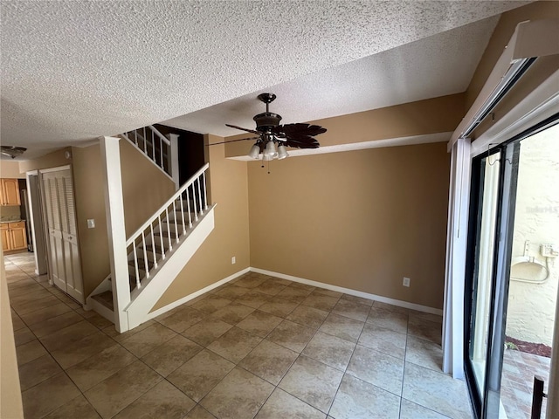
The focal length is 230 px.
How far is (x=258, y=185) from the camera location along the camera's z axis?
167 inches

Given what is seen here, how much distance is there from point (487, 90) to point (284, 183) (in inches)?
122

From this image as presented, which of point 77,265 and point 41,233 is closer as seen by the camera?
point 77,265

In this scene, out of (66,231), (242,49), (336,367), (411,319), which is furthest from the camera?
(66,231)

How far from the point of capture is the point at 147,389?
6.15 ft

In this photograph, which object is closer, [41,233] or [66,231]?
[66,231]

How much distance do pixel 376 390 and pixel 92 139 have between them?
3.82 m

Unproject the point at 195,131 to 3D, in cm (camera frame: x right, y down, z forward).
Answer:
(-128, -119, 346)

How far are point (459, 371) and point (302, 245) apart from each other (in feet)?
7.82

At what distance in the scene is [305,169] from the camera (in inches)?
147

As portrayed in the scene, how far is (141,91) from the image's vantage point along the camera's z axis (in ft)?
4.61

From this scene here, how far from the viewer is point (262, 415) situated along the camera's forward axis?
1.66 m

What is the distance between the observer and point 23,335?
8.64 ft

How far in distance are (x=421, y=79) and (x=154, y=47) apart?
6.54 ft

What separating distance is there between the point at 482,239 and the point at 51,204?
563cm

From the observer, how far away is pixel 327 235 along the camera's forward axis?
364 centimetres

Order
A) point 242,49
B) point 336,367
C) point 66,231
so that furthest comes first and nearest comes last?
point 66,231, point 336,367, point 242,49

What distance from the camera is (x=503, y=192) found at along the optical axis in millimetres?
1427

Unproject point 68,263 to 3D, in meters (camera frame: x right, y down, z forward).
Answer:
(-3.21, 0.82, 3.46)

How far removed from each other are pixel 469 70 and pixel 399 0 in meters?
1.51

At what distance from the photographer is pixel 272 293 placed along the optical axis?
3.60 m

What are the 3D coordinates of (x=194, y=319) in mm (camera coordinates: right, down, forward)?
(-1091, 1405, 2916)

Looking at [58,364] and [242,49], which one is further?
[58,364]
